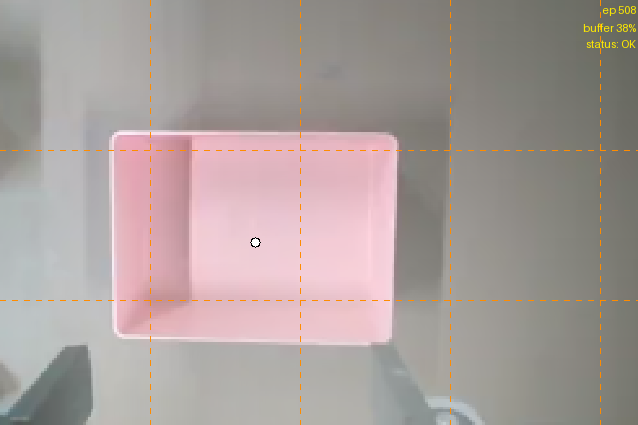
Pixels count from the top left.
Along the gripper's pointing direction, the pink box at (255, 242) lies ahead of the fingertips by 40.3 cm.
